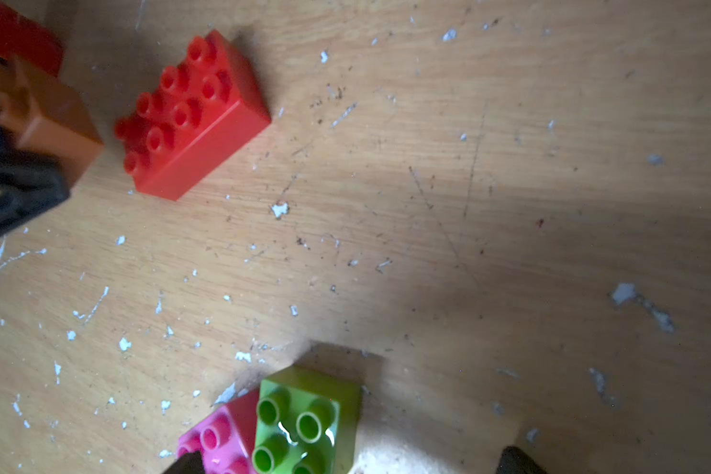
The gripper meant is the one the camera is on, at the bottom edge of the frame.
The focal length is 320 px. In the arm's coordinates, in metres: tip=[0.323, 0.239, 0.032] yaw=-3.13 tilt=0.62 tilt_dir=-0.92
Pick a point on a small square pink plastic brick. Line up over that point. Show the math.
Small square pink plastic brick: pixel (220, 437)
Going straight down, the gripper lands at: (369, 433)
Error right in the picture ≈ -0.050 m
Error up in the picture ≈ -0.001 m
Picture right, in the arm's axes = (cos(yaw), sin(yaw)) = (cos(-3.13), sin(-3.13)) = (-1.000, -0.012)
Picture up, in the arm's axes = (-sin(yaw), cos(yaw)) = (0.012, -1.000)
Move = error right · picture right + error up · picture up = -0.050 · (-1.000, -0.012) + (-0.001) · (0.012, -1.000) = (0.050, 0.002) m
Target = tip + move = (0.323, 0.239) + (0.050, 0.002) = (0.373, 0.241) m
Distance to move = √(0.050² + 0.002²) = 0.050 m
Lined up already (within 0.02 m)? 0.050 ≥ 0.02, so no
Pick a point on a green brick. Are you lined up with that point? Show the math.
Green brick: pixel (316, 401)
Going straight down, the gripper lands at: (369, 433)
Error right in the picture ≈ -0.012 m
Error up in the picture ≈ 0.015 m
Picture right, in the arm's axes = (cos(yaw), sin(yaw)) = (cos(-3.13), sin(-3.13)) = (-1.000, -0.012)
Picture up, in the arm's axes = (-sin(yaw), cos(yaw)) = (0.012, -1.000)
Move = error right · picture right + error up · picture up = -0.012 · (-1.000, -0.012) + 0.015 · (0.012, -1.000) = (0.012, -0.015) m
Target = tip + move = (0.323, 0.239) + (0.012, -0.015) = (0.335, 0.224) m
Distance to move = √(0.012² + (-0.015)²) = 0.019 m
Lined up (within 0.02 m)? 0.019 < 0.02, so yes
